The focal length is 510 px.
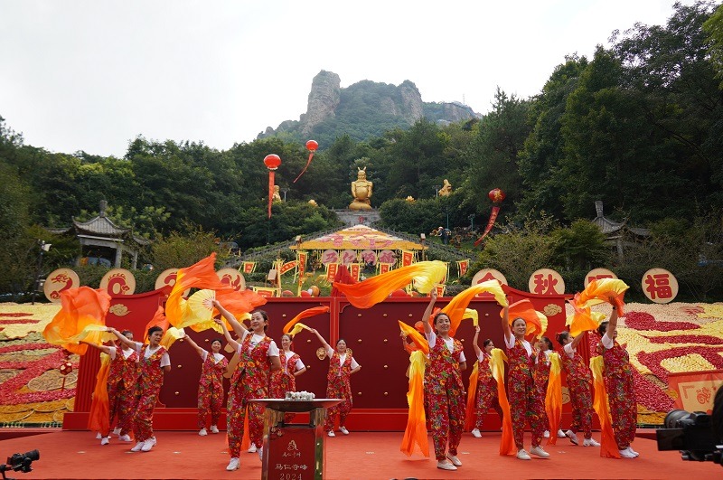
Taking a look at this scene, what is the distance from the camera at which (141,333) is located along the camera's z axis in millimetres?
7590

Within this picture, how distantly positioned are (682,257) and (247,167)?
31.9 m

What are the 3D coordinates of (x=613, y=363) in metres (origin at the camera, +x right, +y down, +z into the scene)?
(2.58, 1.27, 5.28)

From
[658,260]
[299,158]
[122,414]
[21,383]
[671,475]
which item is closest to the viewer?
[671,475]

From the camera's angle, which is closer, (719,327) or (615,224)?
(719,327)

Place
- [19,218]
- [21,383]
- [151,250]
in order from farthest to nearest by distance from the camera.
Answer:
[151,250], [19,218], [21,383]

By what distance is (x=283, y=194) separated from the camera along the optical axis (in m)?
43.5

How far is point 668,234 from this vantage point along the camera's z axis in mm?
17000

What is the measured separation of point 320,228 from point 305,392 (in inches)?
1211

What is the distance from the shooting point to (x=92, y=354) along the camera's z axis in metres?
7.25

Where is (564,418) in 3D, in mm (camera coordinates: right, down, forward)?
(2797, 2467, 7094)

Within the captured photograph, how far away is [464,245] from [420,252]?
632 cm

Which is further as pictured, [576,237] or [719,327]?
[576,237]

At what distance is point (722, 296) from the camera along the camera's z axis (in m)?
15.1

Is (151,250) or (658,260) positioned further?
(151,250)

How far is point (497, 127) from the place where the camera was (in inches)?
1220

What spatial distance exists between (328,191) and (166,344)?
40.1m

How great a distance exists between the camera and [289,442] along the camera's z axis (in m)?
3.38

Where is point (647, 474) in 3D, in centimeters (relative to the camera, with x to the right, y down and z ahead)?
(239, 196, 430)

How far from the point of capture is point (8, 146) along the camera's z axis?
27531 millimetres

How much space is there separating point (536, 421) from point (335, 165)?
4412 cm

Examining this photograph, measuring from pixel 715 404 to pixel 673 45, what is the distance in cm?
2706

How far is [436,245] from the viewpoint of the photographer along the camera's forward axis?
93.0 feet
